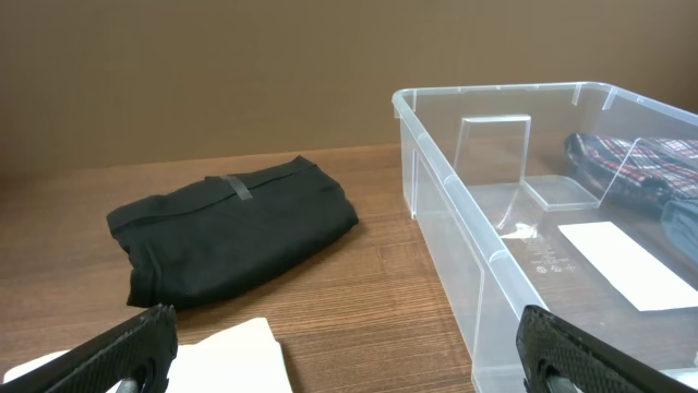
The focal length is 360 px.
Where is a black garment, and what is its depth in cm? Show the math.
Pixel: (209, 239)
Endpoints: (130, 259), (350, 204)
Apparent span = sqrt((350 - 130)^2 + (259 - 204)^2) = 227 px
True span: about 22.1 cm
Depth = focal length * true span / apparent span = 360 * 22.1 / 227 = 35.0 cm
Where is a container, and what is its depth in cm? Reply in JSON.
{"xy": [534, 157], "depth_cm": 49.0}
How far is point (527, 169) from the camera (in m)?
0.50
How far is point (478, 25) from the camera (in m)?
0.55
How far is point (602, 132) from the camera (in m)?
0.41
